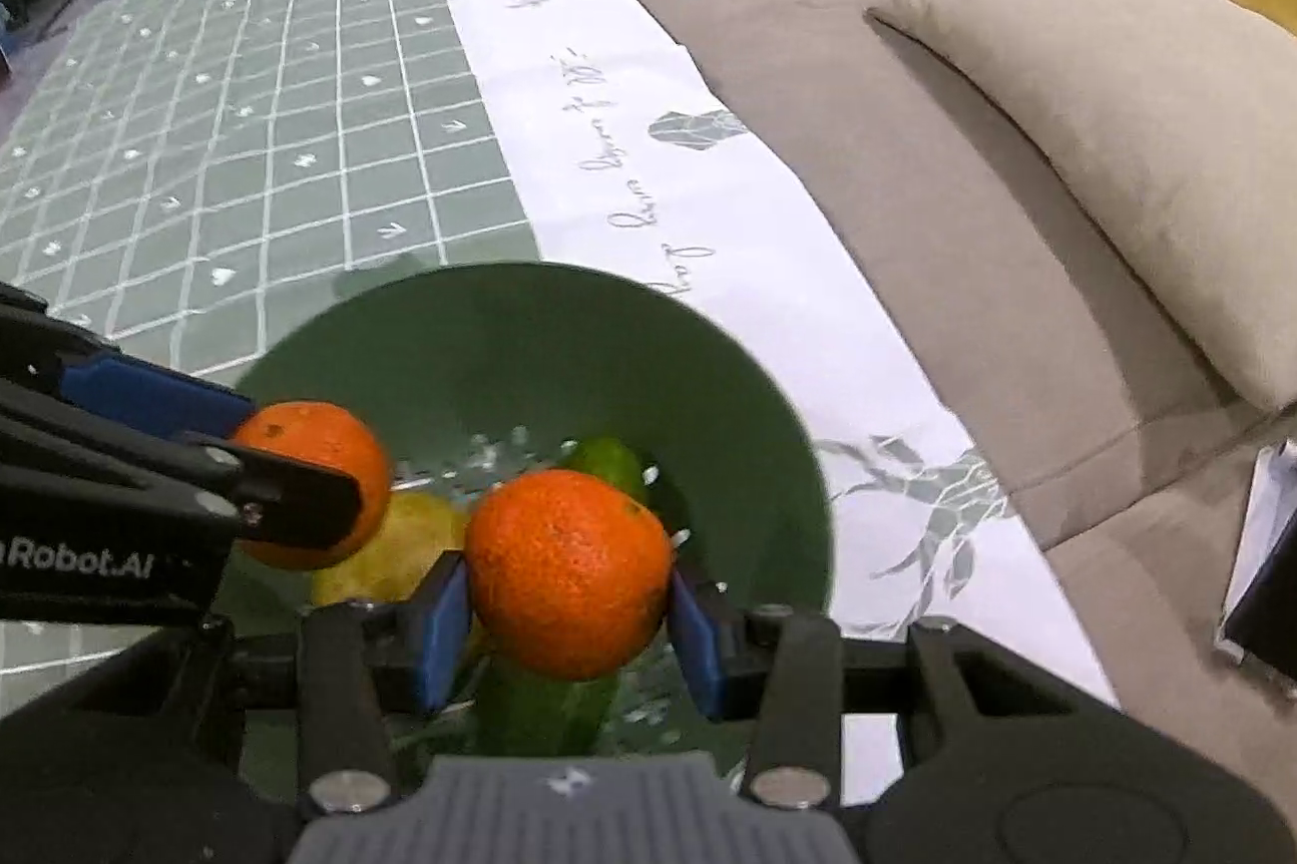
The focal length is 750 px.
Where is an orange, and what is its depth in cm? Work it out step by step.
Position in the image: (569, 563)
Edges: (548, 676), (580, 473)
Size in the image = √((580 - 548)² + (676 - 473)²) = 206 px
Physical size ≈ 3.7 cm
Depth = focal length × physical size / size in the image = 750 × 3.7 / 206 = 13.5 cm
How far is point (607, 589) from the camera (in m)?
0.12
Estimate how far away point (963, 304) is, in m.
0.35
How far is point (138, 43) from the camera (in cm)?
63.3
